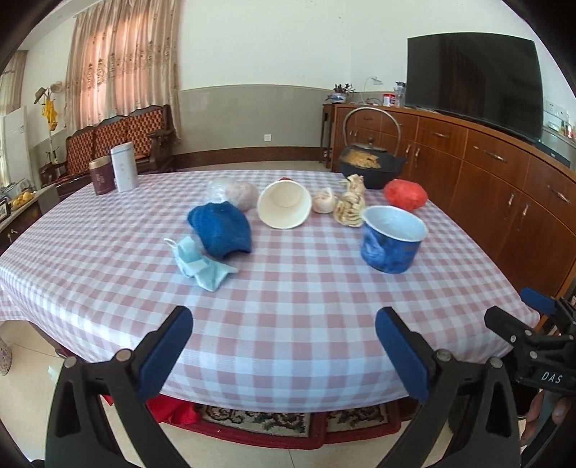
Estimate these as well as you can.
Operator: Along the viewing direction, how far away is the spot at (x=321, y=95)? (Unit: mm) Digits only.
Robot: 2189
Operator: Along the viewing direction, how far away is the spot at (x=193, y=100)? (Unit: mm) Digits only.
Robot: 1964
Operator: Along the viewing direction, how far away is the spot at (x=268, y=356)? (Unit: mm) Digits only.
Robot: 150
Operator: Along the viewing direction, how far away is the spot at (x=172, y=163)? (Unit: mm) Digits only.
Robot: 2265
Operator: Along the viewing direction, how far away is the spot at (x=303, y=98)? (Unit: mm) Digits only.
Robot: 2185
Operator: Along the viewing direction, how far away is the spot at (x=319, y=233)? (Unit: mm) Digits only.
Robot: 299
